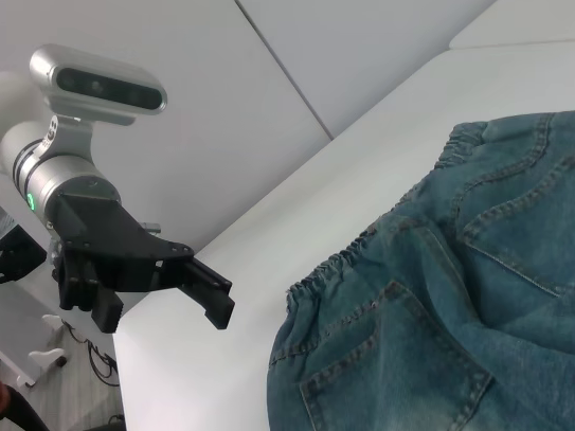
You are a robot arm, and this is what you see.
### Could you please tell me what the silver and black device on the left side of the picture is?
A robot arm's gripper with a camera mounted on it.

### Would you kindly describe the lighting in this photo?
Bright and fairly even, with soft shadows.

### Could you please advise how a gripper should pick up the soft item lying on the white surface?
Pinch a fold of the fabric gently but firmly, then lift it slowly so it doesn't slip or snag.

### How far into the scene is the waistband at [353, 257], counting from the camera?
~54.3 centimeters

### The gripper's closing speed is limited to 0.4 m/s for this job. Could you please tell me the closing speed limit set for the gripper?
The gripper's closing speed is limited to 0.4 m/s.

### Need depth of pixel [469, 317] from the camera.
~39.0 centimeters

### I'd like the distance from the camera to pixel [420, 393].
~37.4 centimeters

### I need to know: is pixel [54, 423] over 120 centimeters from the camera? Yes or no?
yes

